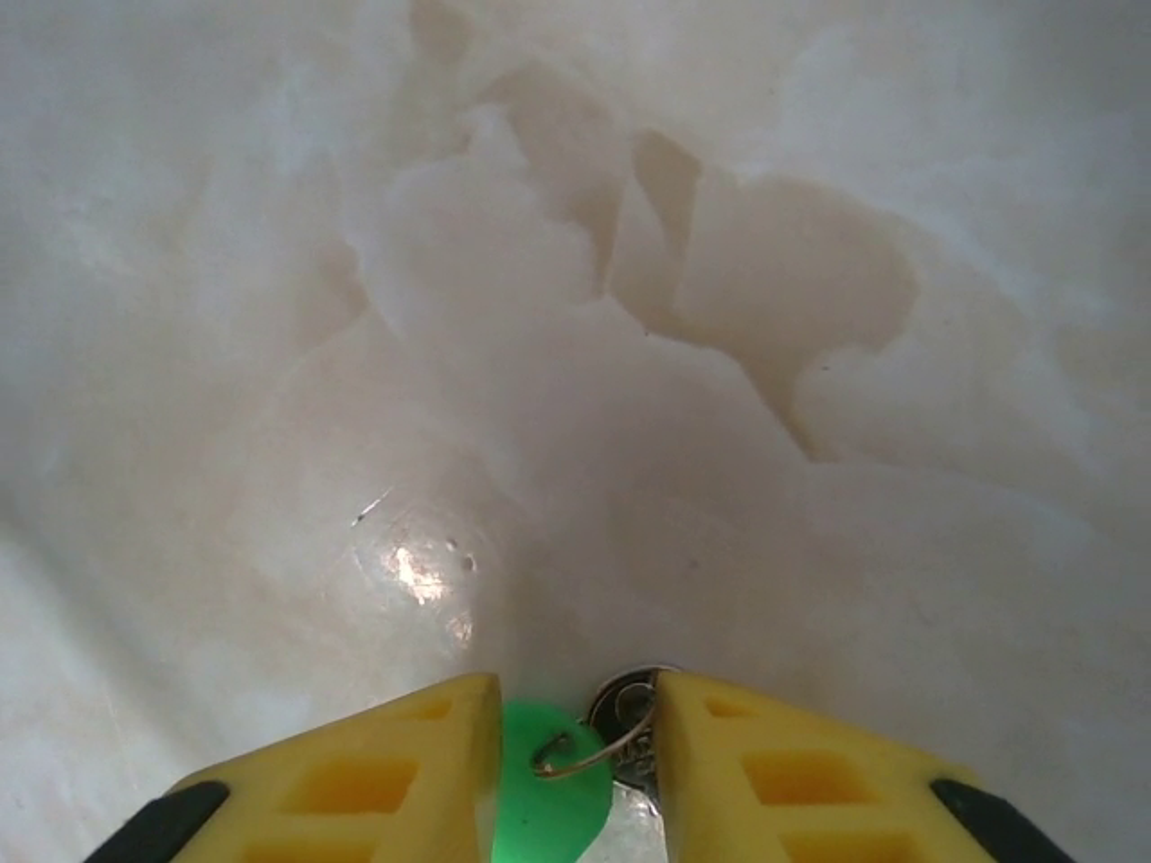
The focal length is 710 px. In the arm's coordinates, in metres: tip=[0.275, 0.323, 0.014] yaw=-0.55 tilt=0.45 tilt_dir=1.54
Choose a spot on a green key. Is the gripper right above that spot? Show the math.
Green key: at (542, 795)
Going straight down, the gripper lands at: (587, 693)
Gap right in the picture ≈ -0.005 m
Gap up in the picture ≈ -0.013 m
Picture right, in the arm's axes = (cos(yaw), sin(yaw)) = (cos(-0.55), sin(-0.55)) = (0.853, -0.523)
Picture up, in the arm's axes = (-sin(yaw), cos(yaw)) = (0.523, 0.853)
Move = gap right * picture right + gap up * picture up = -0.005 * (0.853, -0.523) + (-0.013) * (0.523, 0.853) = (-0.011, -0.008) m
Target = tip + move = (0.275, 0.323) + (-0.011, -0.008) = (0.264, 0.315) m
Length of the move = sqrt((-0.011)^2 + (-0.008)^2) = 0.014 m
Lined up (within 0.02 m)? 0.014 < 0.02, so yes
